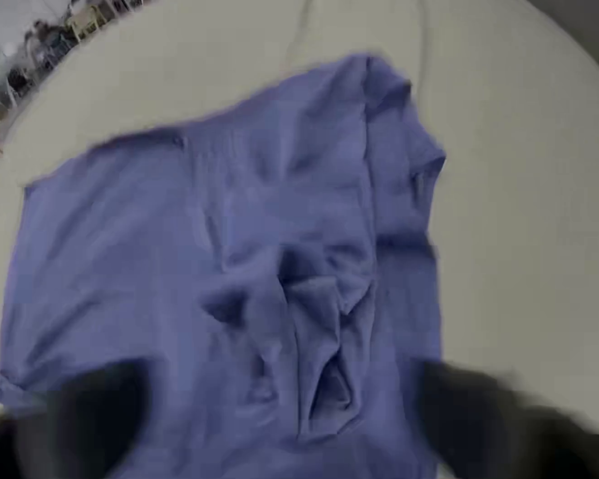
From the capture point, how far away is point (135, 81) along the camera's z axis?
0.315 metres

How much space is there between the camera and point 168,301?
0.178 m

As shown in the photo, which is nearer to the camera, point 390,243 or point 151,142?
point 390,243

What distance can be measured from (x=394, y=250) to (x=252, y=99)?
191mm

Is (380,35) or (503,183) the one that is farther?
(380,35)

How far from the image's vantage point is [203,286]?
176 mm

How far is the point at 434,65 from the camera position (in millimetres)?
222

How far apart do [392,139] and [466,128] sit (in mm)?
78

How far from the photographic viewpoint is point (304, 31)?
0.274m

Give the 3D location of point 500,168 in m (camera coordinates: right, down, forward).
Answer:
(0.171, -0.060, 0.172)

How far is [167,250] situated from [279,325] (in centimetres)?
11.2

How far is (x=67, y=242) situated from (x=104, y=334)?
0.128 meters

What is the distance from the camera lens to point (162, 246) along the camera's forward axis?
195 mm

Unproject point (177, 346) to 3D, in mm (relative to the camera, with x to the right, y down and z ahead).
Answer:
(-89, 79, 166)

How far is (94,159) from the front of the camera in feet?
0.824

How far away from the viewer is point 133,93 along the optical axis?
0.300 metres

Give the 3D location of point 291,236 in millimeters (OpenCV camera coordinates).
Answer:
(-6, -2, 175)

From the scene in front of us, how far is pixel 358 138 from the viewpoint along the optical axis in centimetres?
19.4

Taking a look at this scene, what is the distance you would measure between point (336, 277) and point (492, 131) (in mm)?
202

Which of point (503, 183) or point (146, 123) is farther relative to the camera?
point (146, 123)

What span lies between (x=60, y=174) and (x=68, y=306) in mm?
223
